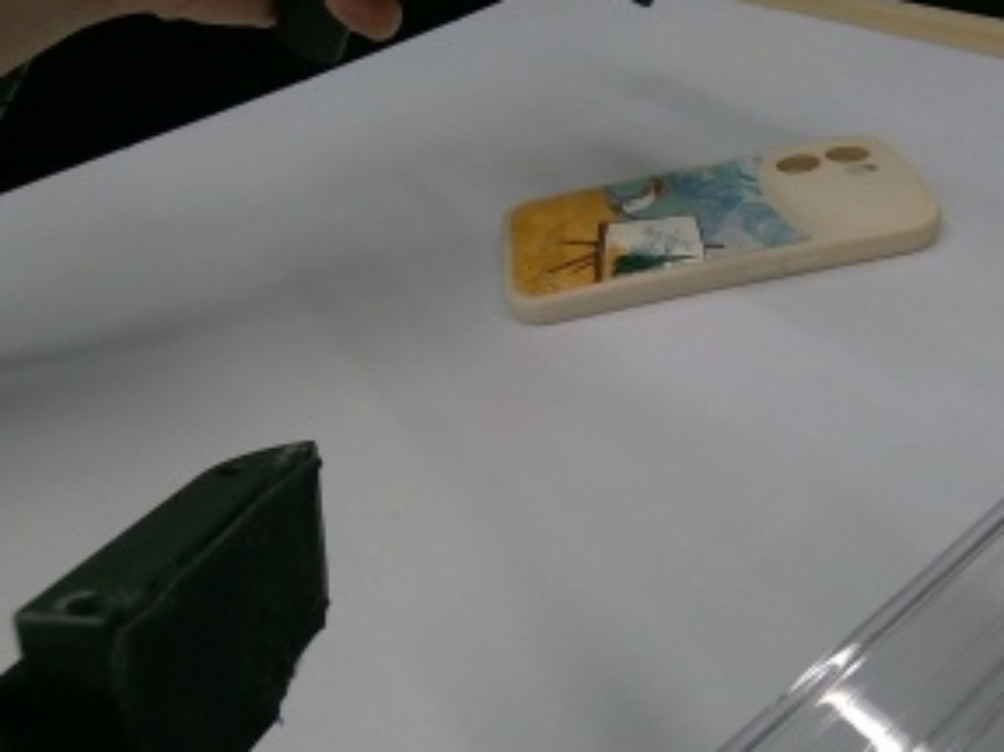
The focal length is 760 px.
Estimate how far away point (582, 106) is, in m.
0.407
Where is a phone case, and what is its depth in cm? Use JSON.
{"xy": [820, 204], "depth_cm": 29.2}
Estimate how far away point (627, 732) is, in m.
0.175
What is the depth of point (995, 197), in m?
0.286
